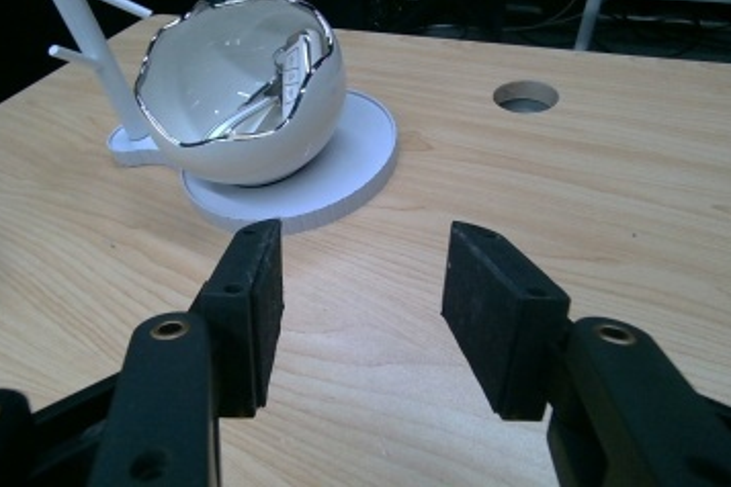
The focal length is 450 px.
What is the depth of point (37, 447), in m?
0.061
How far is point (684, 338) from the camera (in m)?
0.209
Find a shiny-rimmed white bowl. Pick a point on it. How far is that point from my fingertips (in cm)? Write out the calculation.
Where the fingertips would meet: at (364, 267), depth ≈ 11.2 cm
Shiny-rimmed white bowl: at (209, 60), depth ≈ 33.3 cm
Ahead = object depth - fingertip depth = 33.3 - 11.2 = 22.1 cm
Right of the fingertips ≈ -9.8 cm
Down from the fingertips ≈ -14.2 cm
Total distance = √(ahead² + right² + down²) = √(22.1² + (-9.8)² + (-14.2)²) = 28.0 cm
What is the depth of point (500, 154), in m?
0.317
